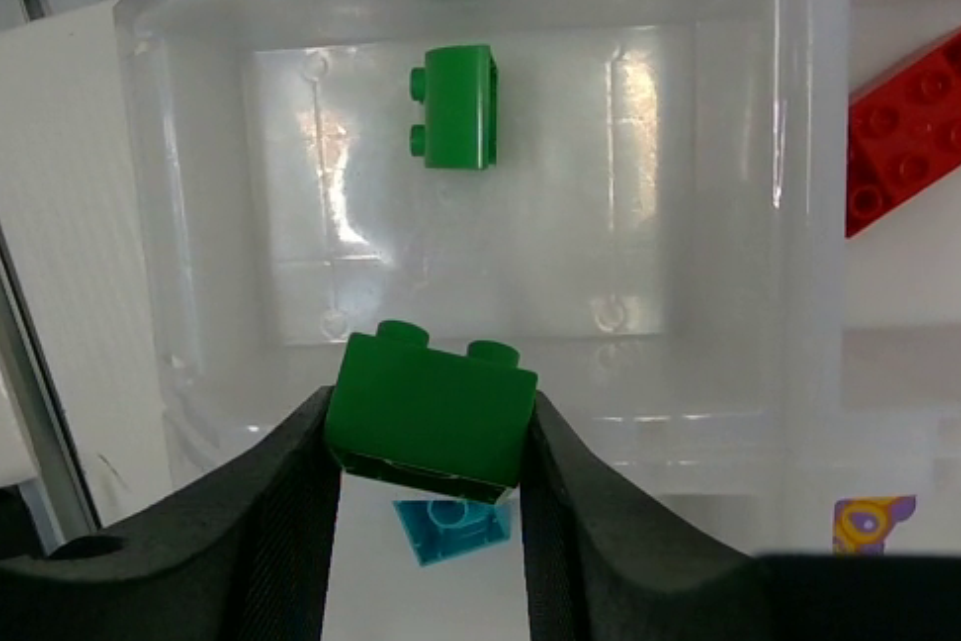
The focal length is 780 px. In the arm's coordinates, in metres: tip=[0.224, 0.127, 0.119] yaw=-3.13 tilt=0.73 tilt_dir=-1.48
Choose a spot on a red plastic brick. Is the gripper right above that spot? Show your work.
Red plastic brick: at (960, 93)
Going straight down, the gripper lands at: (431, 403)
Offset right in the picture ≈ 0.137 m
Offset up in the picture ≈ 0.068 m
Picture right, in the arm's axes = (cos(yaw), sin(yaw)) = (cos(-3.13), sin(-3.13)) = (-1.000, -0.012)
Picture up, in the arm's axes = (-sin(yaw), cos(yaw)) = (0.012, -1.000)
Move = offset right × picture right + offset up × picture up = 0.137 × (-1.000, -0.012) + 0.068 × (0.012, -1.000) = (-0.136, -0.070) m
Goal = tip + move = (0.224, 0.127) + (-0.136, -0.070) = (0.088, 0.057) m
Distance to move = √((-0.136)² + (-0.070)²) = 0.153 m
Lined up (within 0.02 m)? 0.153 ≥ 0.02, so no
